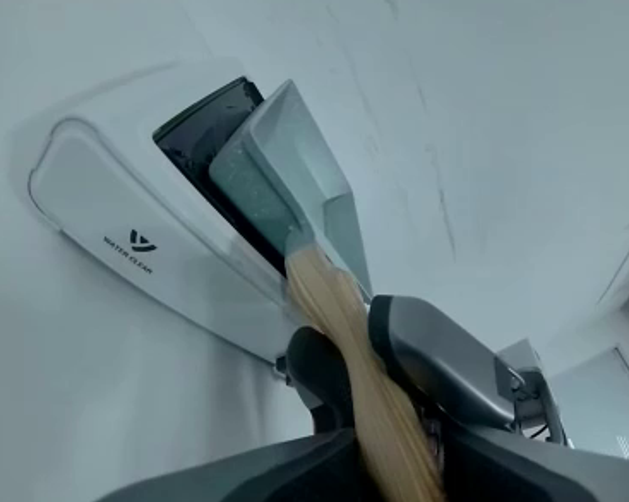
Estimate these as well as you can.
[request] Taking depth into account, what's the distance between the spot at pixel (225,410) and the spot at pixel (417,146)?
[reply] approx. 60.3 cm
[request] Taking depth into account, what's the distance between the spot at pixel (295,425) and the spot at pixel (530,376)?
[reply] approx. 21.4 cm
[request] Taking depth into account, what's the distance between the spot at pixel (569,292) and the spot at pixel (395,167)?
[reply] approx. 129.2 cm
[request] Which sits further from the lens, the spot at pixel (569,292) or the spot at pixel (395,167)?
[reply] the spot at pixel (569,292)
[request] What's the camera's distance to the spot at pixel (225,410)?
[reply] approx. 17.3 cm
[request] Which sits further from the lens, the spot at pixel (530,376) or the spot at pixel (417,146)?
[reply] the spot at pixel (417,146)
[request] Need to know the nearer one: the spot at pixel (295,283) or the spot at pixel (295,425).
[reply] the spot at pixel (295,283)
